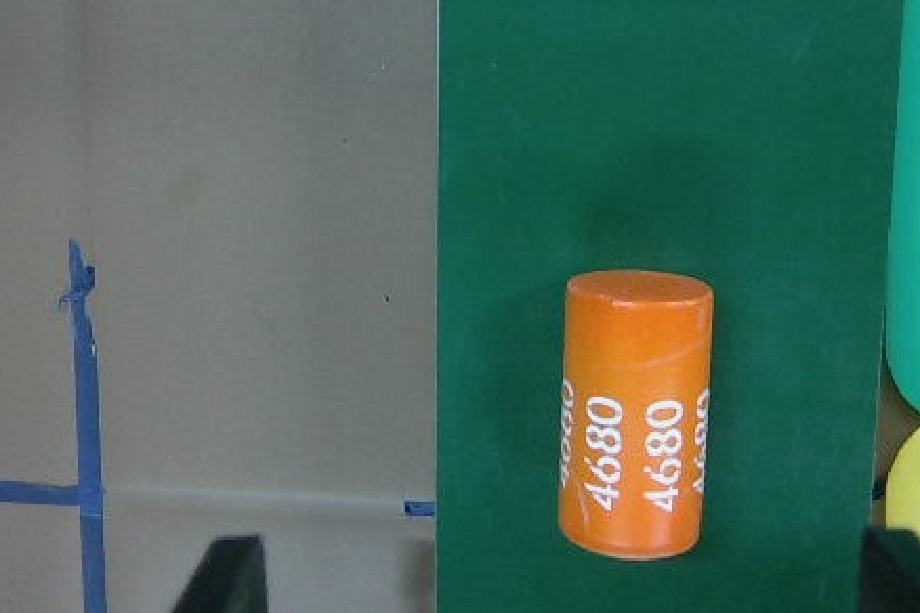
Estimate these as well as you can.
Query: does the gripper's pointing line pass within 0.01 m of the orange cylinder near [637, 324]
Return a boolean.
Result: False
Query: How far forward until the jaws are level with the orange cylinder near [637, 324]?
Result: 12.8 cm
